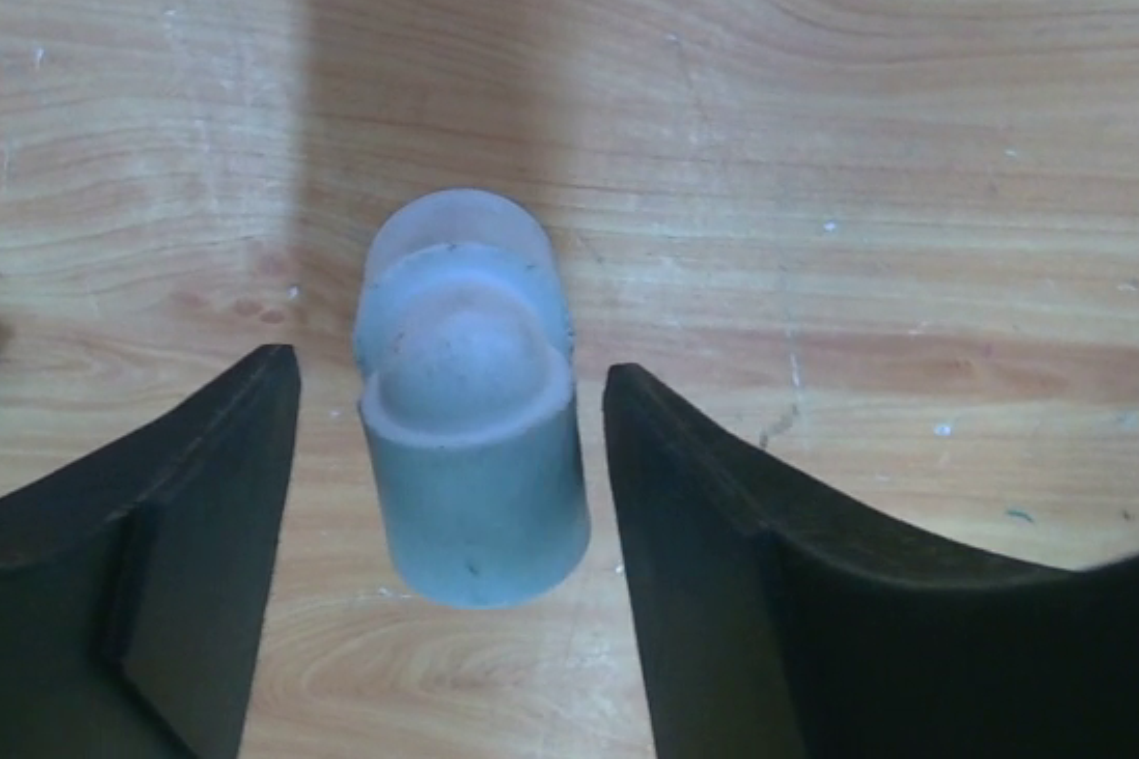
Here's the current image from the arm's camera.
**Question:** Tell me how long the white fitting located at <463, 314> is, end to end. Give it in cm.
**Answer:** 7.1 centimetres.

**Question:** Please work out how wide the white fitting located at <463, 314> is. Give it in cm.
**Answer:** 3.1 centimetres.

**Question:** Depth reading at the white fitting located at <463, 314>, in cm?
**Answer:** 13.2 centimetres.

